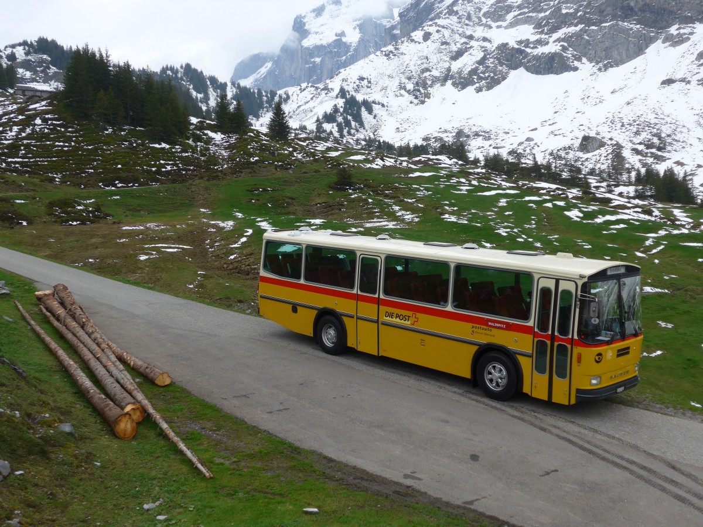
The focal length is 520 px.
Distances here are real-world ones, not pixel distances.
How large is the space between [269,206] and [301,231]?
42295 mm

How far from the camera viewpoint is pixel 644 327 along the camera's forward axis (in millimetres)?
28578

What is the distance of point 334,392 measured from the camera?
44.8ft

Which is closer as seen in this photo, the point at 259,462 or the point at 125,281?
the point at 259,462

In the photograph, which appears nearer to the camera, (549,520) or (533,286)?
(549,520)

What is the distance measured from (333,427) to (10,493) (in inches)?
243

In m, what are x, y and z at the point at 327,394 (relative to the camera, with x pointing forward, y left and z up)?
(13.42, 0.61, -3.39)

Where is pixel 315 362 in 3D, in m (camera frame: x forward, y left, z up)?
(16.45, 1.14, -3.12)

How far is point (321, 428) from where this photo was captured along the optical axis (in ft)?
37.2

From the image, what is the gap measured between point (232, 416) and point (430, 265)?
6710mm

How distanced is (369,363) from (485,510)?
839 centimetres

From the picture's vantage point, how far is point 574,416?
12562 millimetres

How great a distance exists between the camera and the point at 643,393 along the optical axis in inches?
587

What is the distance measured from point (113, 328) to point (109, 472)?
11.4 metres

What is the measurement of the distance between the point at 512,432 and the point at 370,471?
3.76 meters

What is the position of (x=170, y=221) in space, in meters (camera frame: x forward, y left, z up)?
(49.38, 17.21, 3.97)

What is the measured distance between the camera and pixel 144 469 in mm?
8695

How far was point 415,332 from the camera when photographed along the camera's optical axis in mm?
15141

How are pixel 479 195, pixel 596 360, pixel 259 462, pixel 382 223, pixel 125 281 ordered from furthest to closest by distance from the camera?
1. pixel 479 195
2. pixel 382 223
3. pixel 125 281
4. pixel 596 360
5. pixel 259 462

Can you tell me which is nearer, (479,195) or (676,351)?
(676,351)

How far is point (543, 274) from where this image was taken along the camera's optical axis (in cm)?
1252

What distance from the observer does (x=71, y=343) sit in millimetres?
14547

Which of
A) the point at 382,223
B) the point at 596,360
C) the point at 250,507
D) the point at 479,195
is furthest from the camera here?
the point at 479,195
